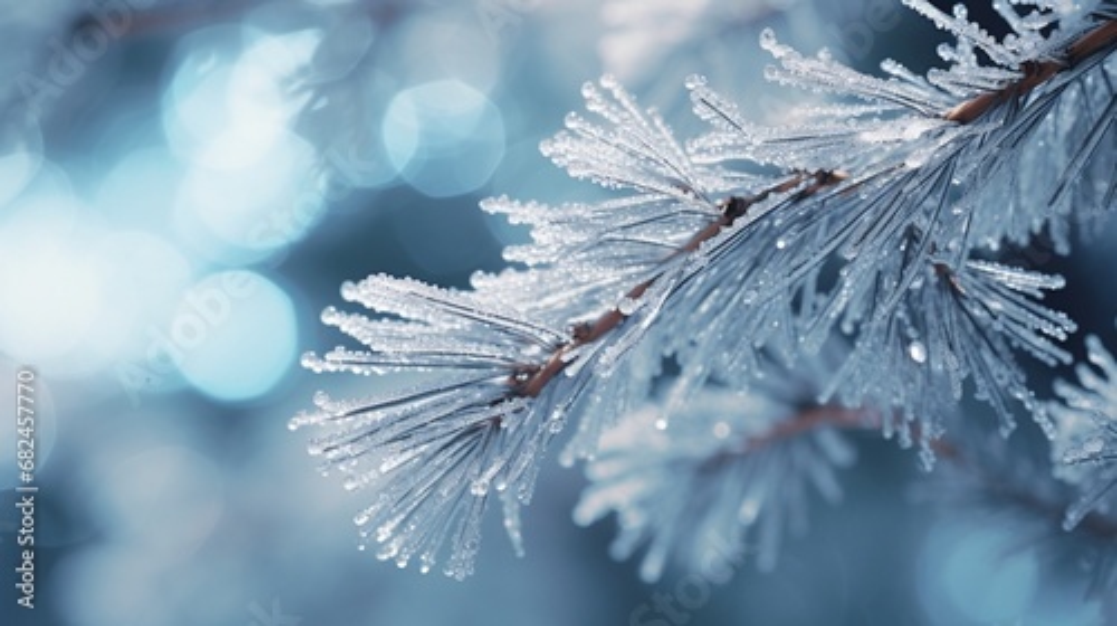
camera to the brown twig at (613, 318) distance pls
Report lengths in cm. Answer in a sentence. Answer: The distance from the camera to the brown twig at (613, 318) is 28.2 cm.
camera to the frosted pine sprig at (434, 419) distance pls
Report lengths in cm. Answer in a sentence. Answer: The distance from the camera to the frosted pine sprig at (434, 419) is 28.5 cm.
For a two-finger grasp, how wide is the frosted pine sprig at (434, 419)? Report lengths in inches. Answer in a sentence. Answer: The real-world width of the frosted pine sprig at (434, 419) is close to 2.1 in.
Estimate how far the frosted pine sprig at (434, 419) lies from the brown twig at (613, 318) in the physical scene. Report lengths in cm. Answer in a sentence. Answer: Going straight from the brown twig at (613, 318) to the frosted pine sprig at (434, 419) covers 3.8 cm.
